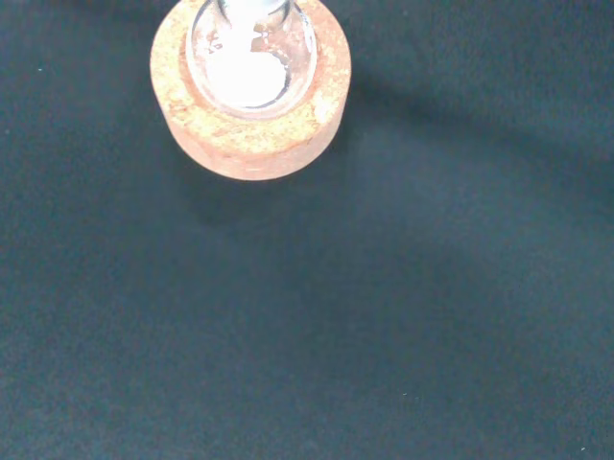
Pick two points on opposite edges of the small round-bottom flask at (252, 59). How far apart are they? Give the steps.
Physical span ≈ 4.9 cm
Endpoints: (186, 59), (316, 59)
Span in the image = 316 - 186 = 130 px
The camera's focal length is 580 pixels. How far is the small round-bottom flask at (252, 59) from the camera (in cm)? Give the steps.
Distance = focal length × physical span / span in the image = 580 × 4.9 / 130 = 21.9 cm
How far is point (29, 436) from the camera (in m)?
0.216
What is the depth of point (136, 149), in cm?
24.8
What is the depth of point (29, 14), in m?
0.261
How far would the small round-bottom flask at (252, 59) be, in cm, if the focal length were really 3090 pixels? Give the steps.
Distance = focal length × physical span / span in the image = 3090 × 4.9 / 130 = 116.5 cm
